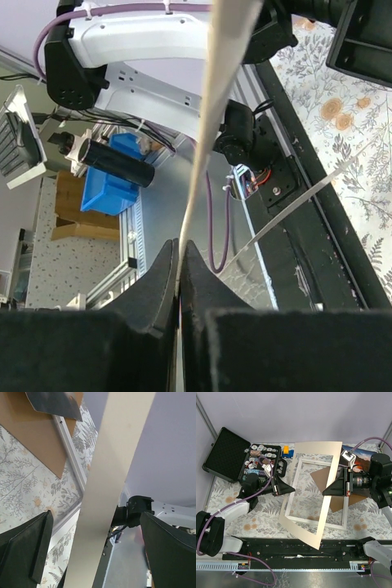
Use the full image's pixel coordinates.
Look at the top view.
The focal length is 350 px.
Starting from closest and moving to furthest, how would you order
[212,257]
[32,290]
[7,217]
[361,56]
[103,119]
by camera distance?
[361,56]
[212,257]
[103,119]
[32,290]
[7,217]

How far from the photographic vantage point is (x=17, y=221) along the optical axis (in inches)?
91.25

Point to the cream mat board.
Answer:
(220, 98)

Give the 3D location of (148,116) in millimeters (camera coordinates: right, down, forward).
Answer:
(-72, -119, 526)

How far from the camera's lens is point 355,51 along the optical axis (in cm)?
28.7

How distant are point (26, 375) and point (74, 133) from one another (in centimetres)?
147.0

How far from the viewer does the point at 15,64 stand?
2.447 feet

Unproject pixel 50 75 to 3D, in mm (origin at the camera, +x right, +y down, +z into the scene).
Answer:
(-187, -154, 446)

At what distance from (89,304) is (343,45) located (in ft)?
3.162

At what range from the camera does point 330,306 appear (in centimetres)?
49.1

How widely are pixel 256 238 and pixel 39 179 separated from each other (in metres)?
2.314

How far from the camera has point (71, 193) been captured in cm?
238.6

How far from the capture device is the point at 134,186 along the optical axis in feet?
3.506

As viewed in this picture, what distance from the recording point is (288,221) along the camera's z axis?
59.2 centimetres

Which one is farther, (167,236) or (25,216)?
(25,216)

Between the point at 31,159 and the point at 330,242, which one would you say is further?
the point at 31,159

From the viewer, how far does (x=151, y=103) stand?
513mm

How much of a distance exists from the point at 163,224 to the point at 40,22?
0.520m
